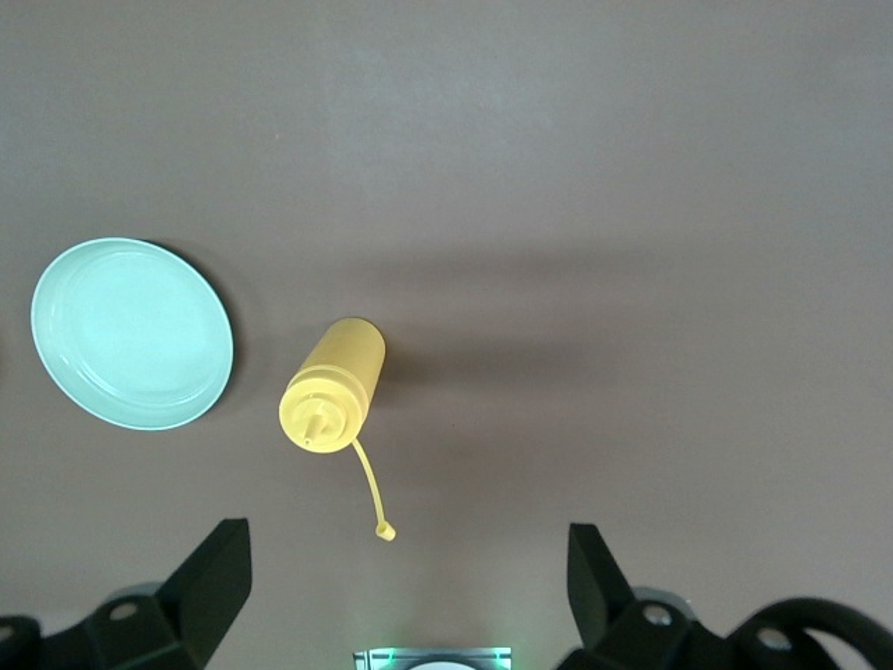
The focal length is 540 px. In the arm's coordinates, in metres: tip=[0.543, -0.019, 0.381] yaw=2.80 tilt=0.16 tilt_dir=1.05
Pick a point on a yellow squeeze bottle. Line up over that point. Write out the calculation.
Yellow squeeze bottle: pixel (324, 408)
Where the gripper would land: (445, 291)
Gap right in the picture ≈ -0.082 m
Gap up in the picture ≈ -0.052 m
Picture right, in the arm's axes = (cos(yaw), sin(yaw)) = (cos(2.80), sin(2.80)) = (-0.942, 0.335)
Picture up, in the arm's axes = (-sin(yaw), cos(yaw)) = (-0.335, -0.942)
Move = gap right · picture right + gap up · picture up = -0.082 · (-0.942, 0.335) + (-0.052) · (-0.335, -0.942) = (0.095, 0.022) m
New position = tip + move = (0.543, -0.019) + (0.095, 0.022) = (0.638, 0.003) m
Distance to move = √(0.095² + 0.022²) = 0.098 m
Lined up before moving (within 0.02 m)? 0.098 ≥ 0.02, so no
